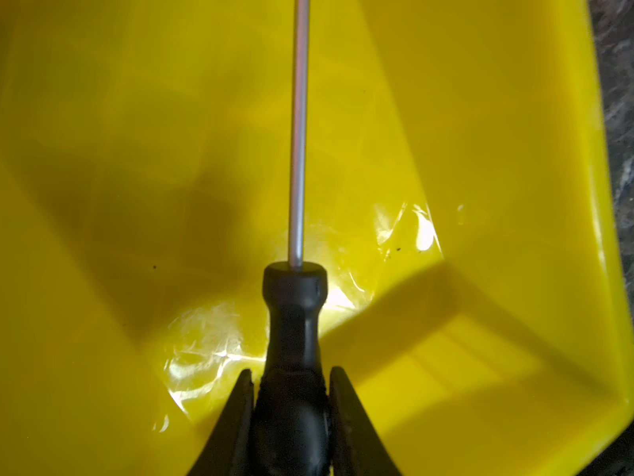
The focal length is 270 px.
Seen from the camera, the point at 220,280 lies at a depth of 12.2 cm.
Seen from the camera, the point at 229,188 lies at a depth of 11.3 cm.
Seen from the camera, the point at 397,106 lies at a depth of 12.9 cm.
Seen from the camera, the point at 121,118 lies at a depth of 9.6 cm.
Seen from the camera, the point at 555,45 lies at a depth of 7.8 cm.
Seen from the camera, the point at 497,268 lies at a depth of 12.8 cm.
